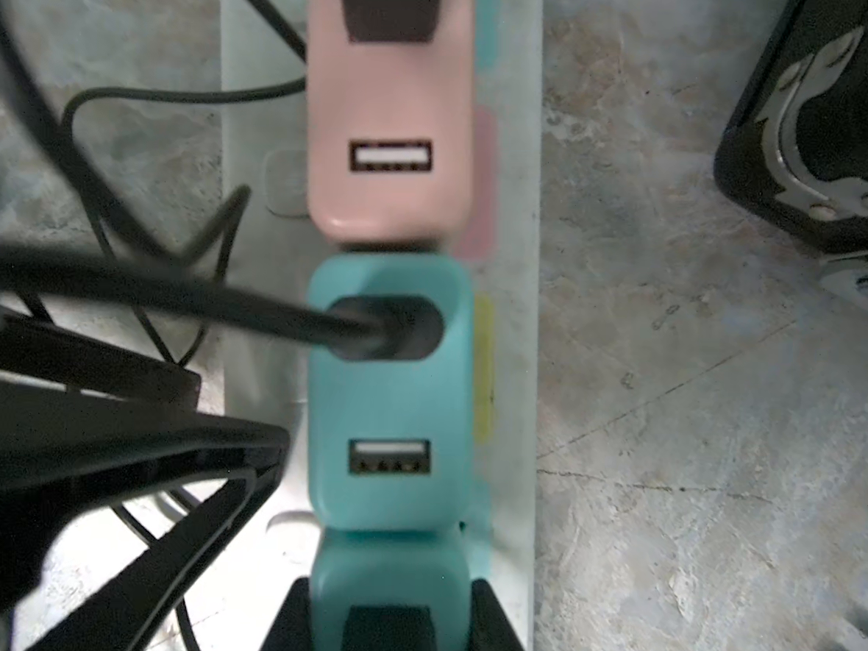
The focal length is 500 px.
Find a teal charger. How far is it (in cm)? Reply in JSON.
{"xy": [391, 410], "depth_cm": 7.2}
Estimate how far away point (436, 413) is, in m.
0.072
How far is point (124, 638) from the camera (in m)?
0.082
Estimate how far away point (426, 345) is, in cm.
7.0
